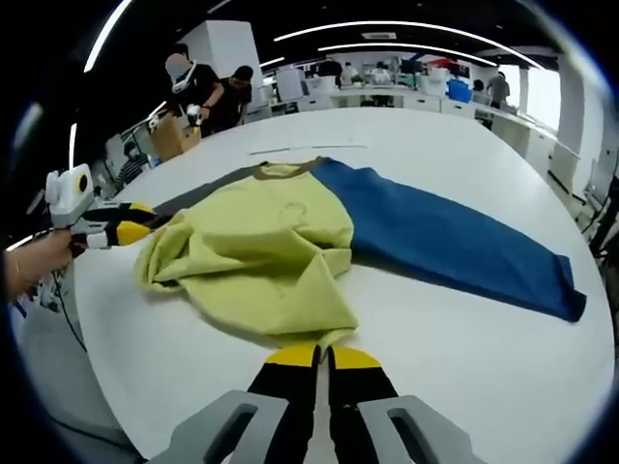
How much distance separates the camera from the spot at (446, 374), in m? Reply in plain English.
The depth of the spot at (446, 374) is 0.094 metres.
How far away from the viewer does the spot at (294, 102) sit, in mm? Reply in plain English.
The distance from the camera to the spot at (294, 102) is 1889 millimetres.
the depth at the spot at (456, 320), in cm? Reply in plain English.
The distance from the camera to the spot at (456, 320) is 11.8 centimetres.
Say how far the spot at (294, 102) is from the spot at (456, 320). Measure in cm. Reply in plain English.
The spot at (456, 320) lies at a distance from the spot at (294, 102) of about 249.4 centimetres.
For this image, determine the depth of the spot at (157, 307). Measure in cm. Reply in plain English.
The distance from the camera to the spot at (157, 307) is 16.9 centimetres.
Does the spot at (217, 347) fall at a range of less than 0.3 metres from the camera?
yep
